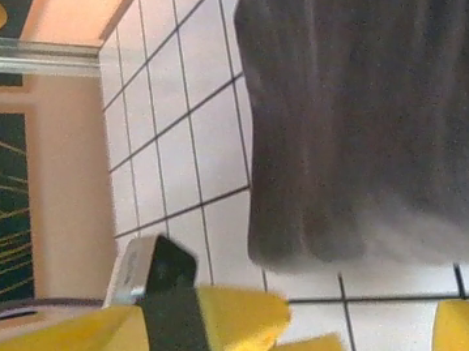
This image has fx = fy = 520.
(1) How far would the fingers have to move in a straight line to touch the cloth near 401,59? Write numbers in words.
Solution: seven inches
